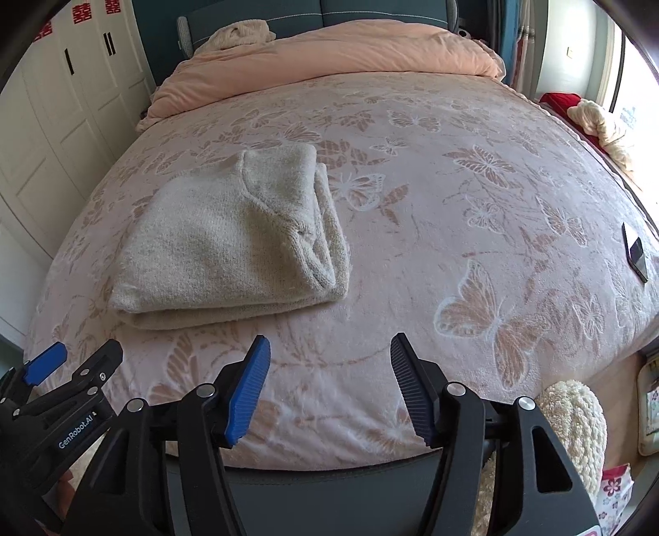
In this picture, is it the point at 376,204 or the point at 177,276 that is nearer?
the point at 177,276

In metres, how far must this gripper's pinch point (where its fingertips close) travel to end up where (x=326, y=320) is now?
0.104

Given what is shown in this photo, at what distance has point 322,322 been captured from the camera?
233 millimetres

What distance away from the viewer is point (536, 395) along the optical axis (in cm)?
17.4

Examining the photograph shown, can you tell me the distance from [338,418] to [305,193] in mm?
206

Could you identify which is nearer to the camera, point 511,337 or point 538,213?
point 511,337

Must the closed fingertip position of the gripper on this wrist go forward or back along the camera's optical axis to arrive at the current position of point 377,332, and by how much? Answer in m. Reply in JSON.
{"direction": "forward", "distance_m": 0.094}

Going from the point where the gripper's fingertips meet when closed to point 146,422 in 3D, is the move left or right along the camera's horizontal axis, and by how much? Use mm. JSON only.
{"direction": "left", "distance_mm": 63}

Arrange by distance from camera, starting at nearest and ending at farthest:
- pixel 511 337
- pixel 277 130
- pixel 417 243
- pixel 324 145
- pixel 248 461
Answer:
pixel 248 461, pixel 511 337, pixel 417 243, pixel 324 145, pixel 277 130

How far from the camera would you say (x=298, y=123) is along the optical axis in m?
0.489

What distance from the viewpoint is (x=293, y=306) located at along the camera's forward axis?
9.10 inches

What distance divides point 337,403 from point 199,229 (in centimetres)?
20.3

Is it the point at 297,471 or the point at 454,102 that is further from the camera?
the point at 454,102

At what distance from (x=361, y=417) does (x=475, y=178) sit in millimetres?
373

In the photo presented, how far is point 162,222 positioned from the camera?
228 millimetres

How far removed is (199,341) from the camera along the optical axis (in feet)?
0.753

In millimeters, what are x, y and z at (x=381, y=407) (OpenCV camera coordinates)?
(42, 107, 192)

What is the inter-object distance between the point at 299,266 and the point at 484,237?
229mm

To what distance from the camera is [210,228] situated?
0.223 meters

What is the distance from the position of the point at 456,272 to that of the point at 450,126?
417mm

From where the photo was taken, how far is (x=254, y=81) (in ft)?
2.341

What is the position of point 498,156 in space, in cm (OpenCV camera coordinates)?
(33.1, -24.1, 38.6)

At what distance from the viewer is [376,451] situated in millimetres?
181

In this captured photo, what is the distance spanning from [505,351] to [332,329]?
0.566 feet

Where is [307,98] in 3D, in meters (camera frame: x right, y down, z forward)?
(-0.067, -0.512, 0.599)

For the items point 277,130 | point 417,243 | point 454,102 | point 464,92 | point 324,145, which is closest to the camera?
point 417,243

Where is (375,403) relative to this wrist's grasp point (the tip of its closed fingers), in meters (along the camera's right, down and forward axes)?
(0.036, 0.068, 0.064)
